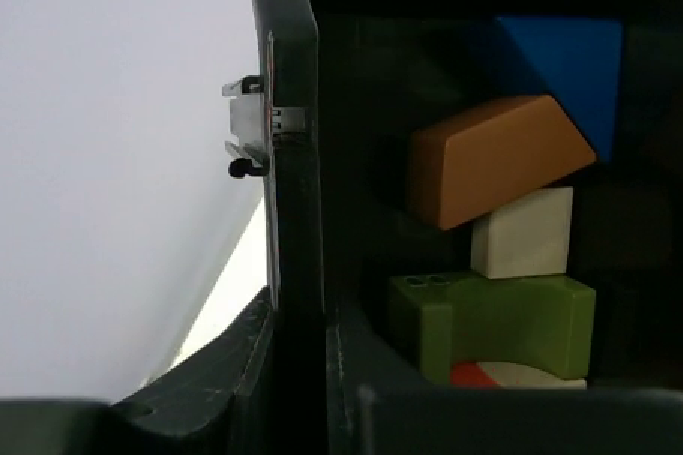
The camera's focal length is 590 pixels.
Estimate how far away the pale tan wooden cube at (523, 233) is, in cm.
19.9
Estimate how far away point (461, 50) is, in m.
0.19
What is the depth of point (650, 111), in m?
0.17
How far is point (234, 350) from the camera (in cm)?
10.0
